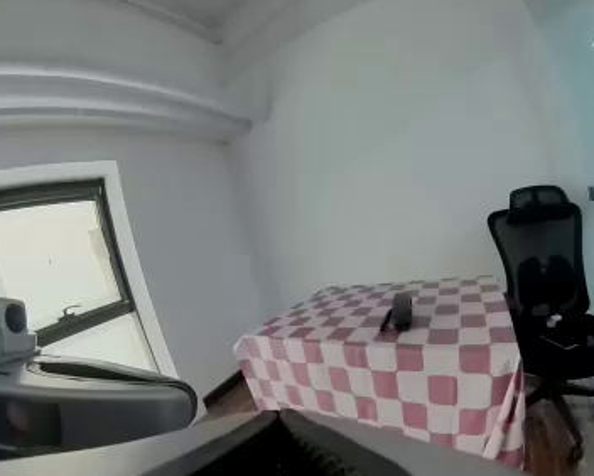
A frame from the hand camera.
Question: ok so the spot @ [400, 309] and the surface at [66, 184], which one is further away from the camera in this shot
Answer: The surface at [66, 184]

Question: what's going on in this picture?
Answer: a wide-angle view of a plain white-walled room with a cloth-covered table holding a small dark object, an office chair on the right, a window on the left, and parts of some grey equipment up close.

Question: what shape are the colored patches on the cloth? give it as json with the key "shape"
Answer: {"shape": "rounded square"}

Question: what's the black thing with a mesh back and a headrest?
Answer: an office chair

